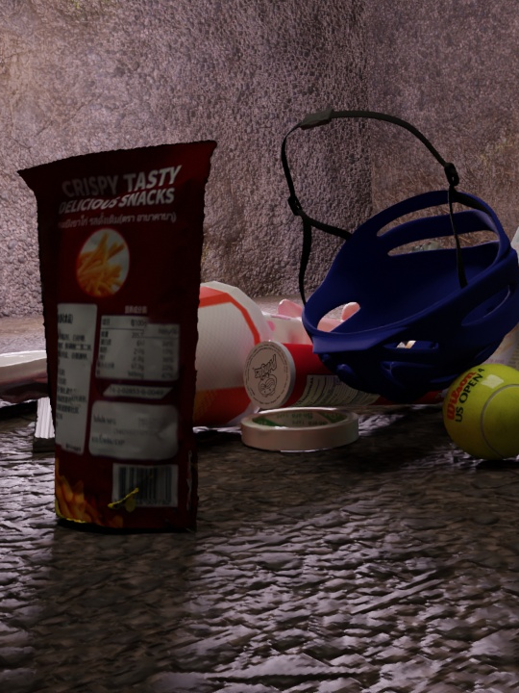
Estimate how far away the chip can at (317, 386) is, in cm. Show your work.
Opposite edges: (251, 402), (391, 401)
Real size parallel to the image plane ~ 11.7 cm
Apparent size = sqrt((391 - 251)**2 + (402 - 401)**2) = 140 px
Focal length ~ 880 px
Depth = focal length * real size / apparent size = 880 * 11.7 / 140 = 73.5 cm
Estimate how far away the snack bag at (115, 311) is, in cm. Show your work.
Opposite edges: (115, 150), (157, 531)
Real size parallel to the image plane ~ 21.5 cm
Apparent size = sqrt((157 - 115)**2 + (531 - 150)**2) = 383 px
Depth = focal length * real size / apparent size = 880 * 21.5 / 383 = 49.4 cm
